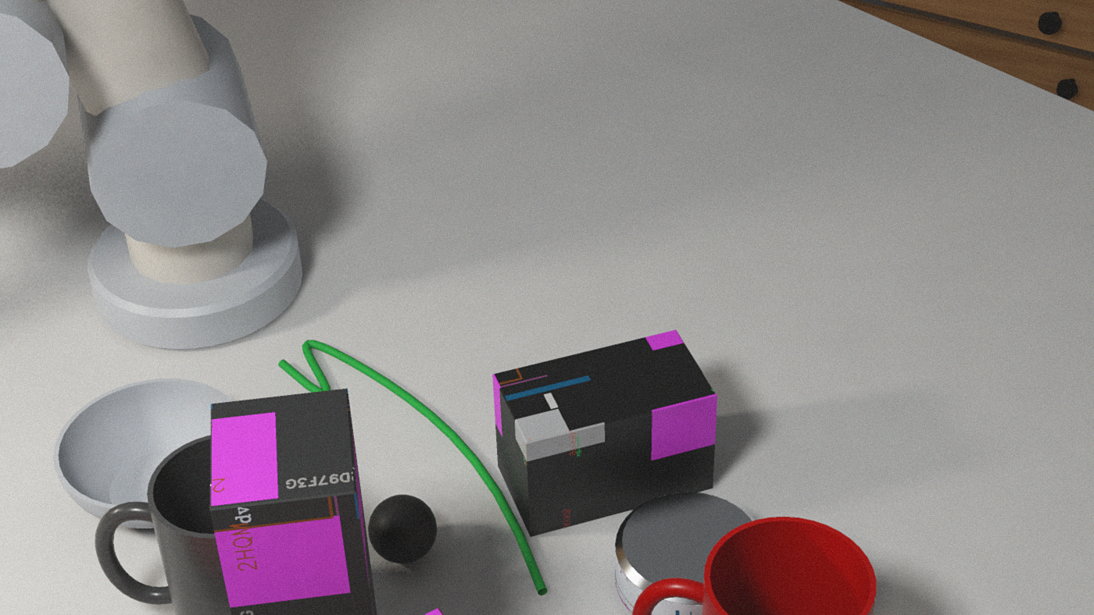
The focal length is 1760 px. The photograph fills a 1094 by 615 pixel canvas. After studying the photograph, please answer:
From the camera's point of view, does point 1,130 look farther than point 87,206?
No

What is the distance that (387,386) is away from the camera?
1138mm

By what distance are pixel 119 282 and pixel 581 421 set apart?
14.34 inches

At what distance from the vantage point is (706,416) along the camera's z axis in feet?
3.356

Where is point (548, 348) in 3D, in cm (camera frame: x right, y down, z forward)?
(0.1, 2.7, 116.9)

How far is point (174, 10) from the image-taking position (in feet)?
3.530

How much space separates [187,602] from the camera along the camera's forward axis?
3.053 ft

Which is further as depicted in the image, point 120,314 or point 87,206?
point 87,206

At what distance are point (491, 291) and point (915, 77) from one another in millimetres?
427

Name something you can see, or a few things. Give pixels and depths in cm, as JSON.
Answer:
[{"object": "box", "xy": [604, 431], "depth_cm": 100.3}]

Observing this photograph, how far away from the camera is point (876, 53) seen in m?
1.447

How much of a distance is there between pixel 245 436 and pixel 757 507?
1.205ft

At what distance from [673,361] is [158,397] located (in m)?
0.323

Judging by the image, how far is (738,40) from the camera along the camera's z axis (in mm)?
1468

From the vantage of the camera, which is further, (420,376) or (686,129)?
(686,129)

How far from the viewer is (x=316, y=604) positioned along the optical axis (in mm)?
814

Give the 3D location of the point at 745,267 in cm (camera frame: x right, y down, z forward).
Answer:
(13.9, -2.8, 123.1)

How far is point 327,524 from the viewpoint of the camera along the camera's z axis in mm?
782
